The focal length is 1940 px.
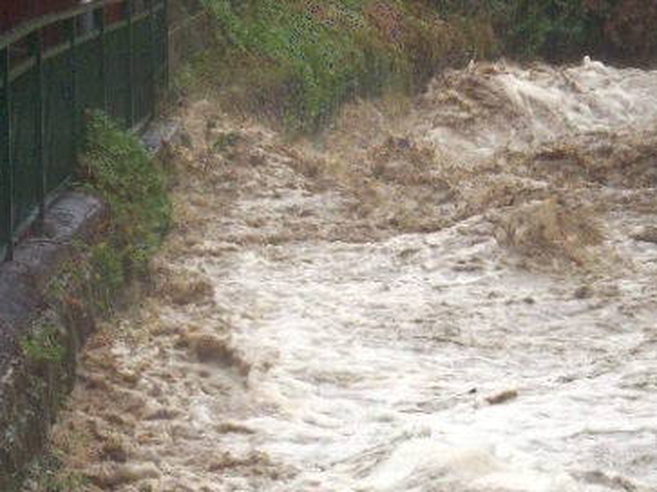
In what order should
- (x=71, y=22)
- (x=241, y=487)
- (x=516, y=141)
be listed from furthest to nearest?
(x=516, y=141) > (x=71, y=22) > (x=241, y=487)

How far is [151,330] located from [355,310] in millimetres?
2064

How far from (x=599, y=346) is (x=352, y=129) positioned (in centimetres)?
934

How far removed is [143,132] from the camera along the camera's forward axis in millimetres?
16253

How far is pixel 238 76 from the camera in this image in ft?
64.9

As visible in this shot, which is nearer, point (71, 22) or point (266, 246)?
point (71, 22)

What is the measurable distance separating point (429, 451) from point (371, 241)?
667cm

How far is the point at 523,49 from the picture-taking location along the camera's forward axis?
26.7 metres

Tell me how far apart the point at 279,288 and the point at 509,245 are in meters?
2.02

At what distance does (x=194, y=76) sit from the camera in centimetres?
1899

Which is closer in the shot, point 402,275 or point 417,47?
point 402,275

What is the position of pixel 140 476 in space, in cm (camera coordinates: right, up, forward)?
(-88, -109, 917)

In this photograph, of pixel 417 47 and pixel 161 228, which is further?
pixel 417 47

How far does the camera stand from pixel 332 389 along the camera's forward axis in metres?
11.3

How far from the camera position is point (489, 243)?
50.1 feet

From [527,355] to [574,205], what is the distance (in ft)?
14.4

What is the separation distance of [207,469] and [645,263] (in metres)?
6.11

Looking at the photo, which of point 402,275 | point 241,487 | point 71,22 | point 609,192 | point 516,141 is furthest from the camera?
point 516,141

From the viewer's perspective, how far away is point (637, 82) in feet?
83.3

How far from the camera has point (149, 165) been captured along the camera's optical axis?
14.0 m

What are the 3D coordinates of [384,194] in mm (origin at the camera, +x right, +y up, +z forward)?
(525, 481, 18128)

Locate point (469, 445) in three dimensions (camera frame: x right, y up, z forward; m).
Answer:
(0.70, -0.99, 9.59)

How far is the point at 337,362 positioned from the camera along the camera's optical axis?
11982 millimetres
